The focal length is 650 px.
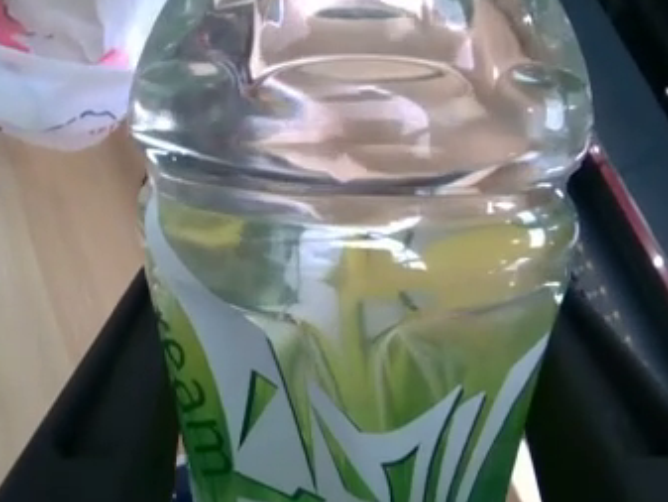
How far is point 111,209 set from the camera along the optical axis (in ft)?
1.385

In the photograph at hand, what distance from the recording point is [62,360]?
0.957 feet

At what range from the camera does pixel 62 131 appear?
0.306m

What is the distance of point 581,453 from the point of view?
0.085m

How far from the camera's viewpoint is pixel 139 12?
0.374 metres

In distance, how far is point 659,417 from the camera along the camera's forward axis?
8.4 centimetres

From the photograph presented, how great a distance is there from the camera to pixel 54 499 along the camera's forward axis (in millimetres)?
69

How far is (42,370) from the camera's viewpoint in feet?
0.906
